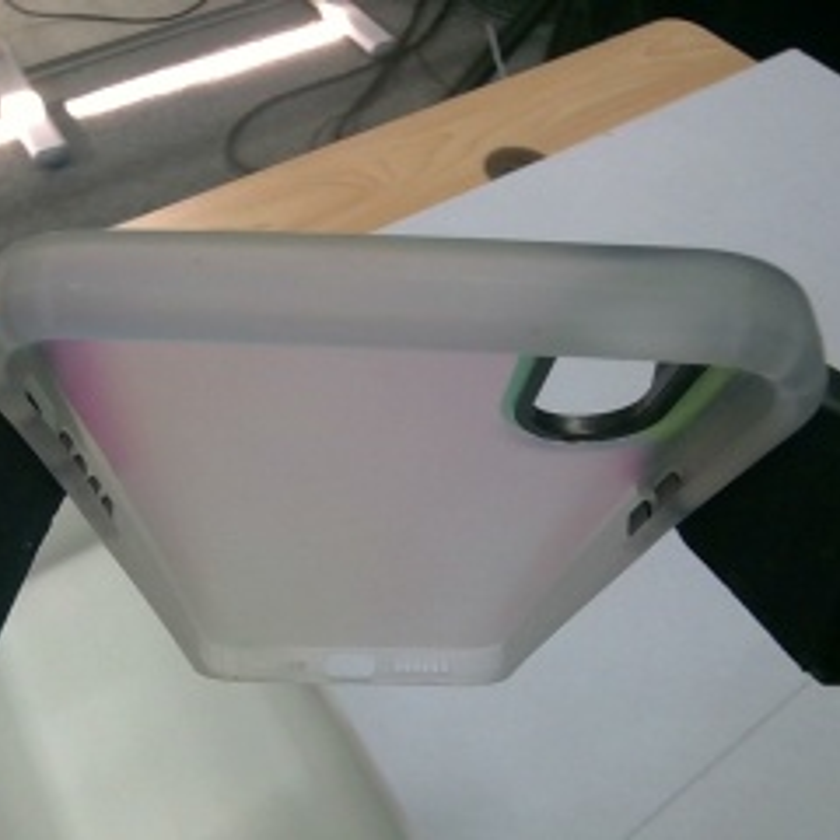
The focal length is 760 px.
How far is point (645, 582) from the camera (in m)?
0.324
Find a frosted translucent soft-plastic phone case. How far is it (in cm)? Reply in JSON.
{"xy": [365, 519], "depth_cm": 10.0}
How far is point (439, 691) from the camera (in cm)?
29.6
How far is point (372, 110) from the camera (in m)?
1.578
